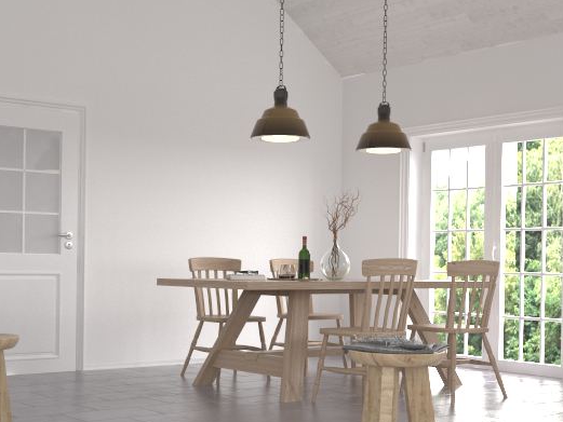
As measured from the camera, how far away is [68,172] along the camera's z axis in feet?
24.1

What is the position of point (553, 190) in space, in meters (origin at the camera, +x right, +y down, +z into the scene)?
(2.13, -0.15, 7.69)

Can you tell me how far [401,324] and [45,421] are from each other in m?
2.20

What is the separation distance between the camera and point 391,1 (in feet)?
26.5

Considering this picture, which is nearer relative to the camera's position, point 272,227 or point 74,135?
point 74,135

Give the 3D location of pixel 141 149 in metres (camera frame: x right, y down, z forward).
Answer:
(-1.14, -0.50, 7.78)

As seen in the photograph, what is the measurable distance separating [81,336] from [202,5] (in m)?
2.99

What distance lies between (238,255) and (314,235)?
36.4 inches

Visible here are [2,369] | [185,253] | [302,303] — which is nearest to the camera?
[2,369]

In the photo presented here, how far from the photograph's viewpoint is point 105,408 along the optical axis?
18.0 feet

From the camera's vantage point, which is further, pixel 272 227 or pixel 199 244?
pixel 272 227

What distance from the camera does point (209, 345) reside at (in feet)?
26.7

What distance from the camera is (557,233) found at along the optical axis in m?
7.65

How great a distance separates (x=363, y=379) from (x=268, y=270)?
8.42ft

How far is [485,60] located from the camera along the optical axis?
8000 mm

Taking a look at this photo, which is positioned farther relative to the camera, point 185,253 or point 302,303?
point 185,253

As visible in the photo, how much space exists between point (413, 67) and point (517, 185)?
4.76 feet

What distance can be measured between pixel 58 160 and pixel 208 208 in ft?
4.72

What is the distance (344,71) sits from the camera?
918cm

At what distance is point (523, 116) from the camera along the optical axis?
771 cm

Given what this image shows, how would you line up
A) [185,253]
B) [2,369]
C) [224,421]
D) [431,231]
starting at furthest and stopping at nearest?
[431,231] → [185,253] → [224,421] → [2,369]

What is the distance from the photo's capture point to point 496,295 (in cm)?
803

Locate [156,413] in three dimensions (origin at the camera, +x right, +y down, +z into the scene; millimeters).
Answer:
(-706, 1145, 5316)
